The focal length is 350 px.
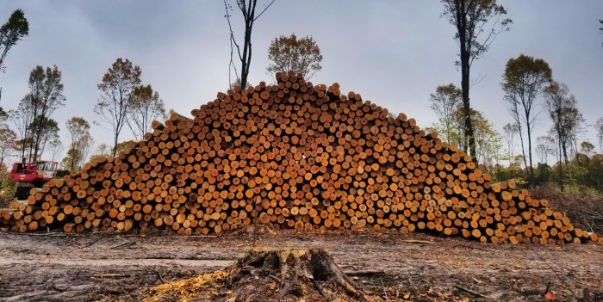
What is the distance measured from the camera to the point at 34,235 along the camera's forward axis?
22.6 ft

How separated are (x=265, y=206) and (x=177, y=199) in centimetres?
188

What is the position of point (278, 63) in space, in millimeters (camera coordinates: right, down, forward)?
(-1306, -5026, 19844)

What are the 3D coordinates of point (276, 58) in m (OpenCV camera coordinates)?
(-1.46, -5.33, 19.89)

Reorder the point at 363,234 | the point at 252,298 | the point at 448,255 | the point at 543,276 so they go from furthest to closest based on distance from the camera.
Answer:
the point at 363,234, the point at 448,255, the point at 543,276, the point at 252,298

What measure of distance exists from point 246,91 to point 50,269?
4936 mm

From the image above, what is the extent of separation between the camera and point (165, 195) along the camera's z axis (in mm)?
7387

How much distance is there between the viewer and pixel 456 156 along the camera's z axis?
7.59 metres

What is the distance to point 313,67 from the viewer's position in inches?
797

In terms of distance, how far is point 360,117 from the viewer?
314 inches

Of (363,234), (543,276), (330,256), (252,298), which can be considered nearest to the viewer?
(252,298)

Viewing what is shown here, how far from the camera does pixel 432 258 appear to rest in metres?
5.72

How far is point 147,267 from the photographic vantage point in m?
4.80

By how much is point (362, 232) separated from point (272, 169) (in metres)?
2.35

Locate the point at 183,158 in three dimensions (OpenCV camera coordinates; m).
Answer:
(-2.56, 0.17, 7.55)

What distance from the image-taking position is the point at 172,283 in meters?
3.67

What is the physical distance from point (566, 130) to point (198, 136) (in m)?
31.4

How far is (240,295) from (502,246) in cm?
601

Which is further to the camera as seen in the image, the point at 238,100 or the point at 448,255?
the point at 238,100

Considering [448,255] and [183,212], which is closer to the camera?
[448,255]

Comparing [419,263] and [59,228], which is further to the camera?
[59,228]

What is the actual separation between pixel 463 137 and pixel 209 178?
427 inches

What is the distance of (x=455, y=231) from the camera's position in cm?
745
